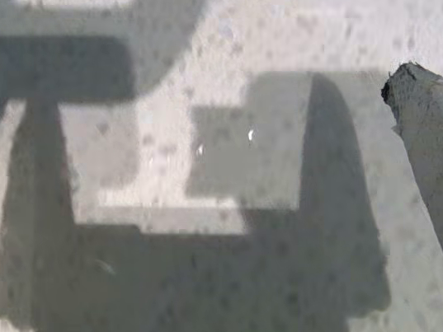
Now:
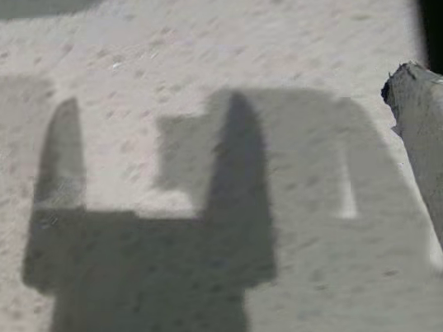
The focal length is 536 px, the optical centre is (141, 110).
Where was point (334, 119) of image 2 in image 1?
out of view
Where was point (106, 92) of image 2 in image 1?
[144, 198]
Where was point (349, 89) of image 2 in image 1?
out of view
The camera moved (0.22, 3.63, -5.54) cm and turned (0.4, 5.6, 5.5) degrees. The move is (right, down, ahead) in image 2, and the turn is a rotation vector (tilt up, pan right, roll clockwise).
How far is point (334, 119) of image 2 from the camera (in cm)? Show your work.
In image 1: out of view, so can't triangulate
Depth ≈ 21.6 cm
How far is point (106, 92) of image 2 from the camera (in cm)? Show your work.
In image 1: (144, 198)
Lens distortion: small
Corrected for the turn = (144, 198) rotated by (-0.4, -5.6, -5.5) degrees = (100, 204)
Disparity in y = 204 - 92 = 112 px
Pixels from centre = 204 - 110 = 94 px
Depth = (focal length * move down - pixels from centre * move ahead) / disparity = (536 * 3.63 - 94 * (-5.54)) / 112 = (1945.68 - (-520.76)) / 112 = 2466.44 / 112 = 22.0 cm
